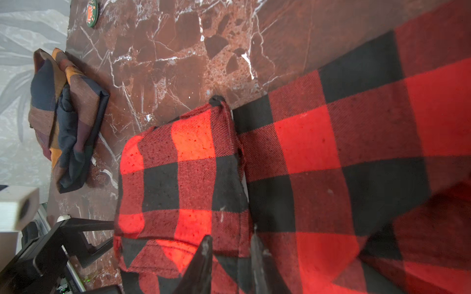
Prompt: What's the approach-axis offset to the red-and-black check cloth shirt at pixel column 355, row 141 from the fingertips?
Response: It's 0.031 m.

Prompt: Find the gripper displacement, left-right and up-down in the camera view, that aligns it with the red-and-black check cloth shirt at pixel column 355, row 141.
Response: 0.080 m to the right and 0.045 m up should do it.

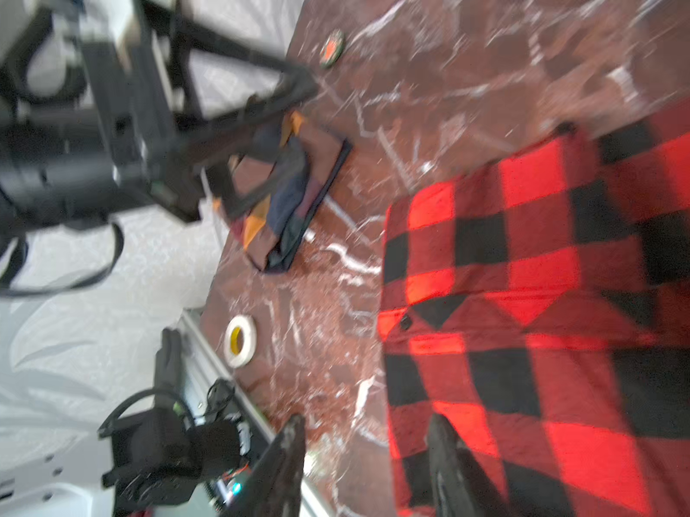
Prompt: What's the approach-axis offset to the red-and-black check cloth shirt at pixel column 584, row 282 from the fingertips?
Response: It's 0.080 m.

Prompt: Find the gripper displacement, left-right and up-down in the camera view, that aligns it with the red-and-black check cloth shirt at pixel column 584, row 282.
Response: 0.129 m to the right and 0.002 m up should do it.

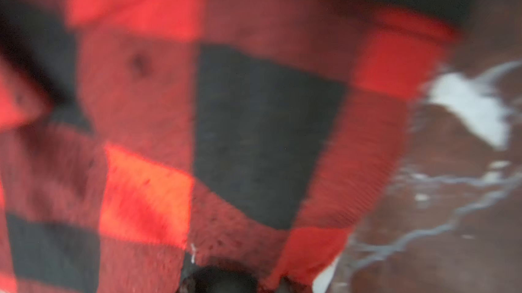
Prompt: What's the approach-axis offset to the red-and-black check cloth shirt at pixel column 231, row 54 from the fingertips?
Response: It's 0.015 m.

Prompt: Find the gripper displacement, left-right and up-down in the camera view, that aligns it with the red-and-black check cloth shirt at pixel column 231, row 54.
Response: 0.001 m to the right and 0.089 m up should do it.

